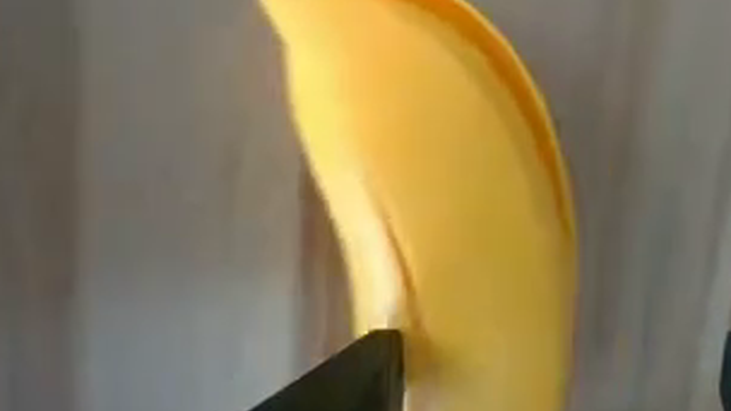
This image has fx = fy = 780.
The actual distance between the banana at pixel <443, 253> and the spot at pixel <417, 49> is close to 28 mm.
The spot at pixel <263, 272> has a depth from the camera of 134 mm.
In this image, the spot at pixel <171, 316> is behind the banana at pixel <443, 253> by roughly 24 mm.
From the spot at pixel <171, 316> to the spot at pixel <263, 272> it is 16 mm.
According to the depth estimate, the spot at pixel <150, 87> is 123 mm from the camera.
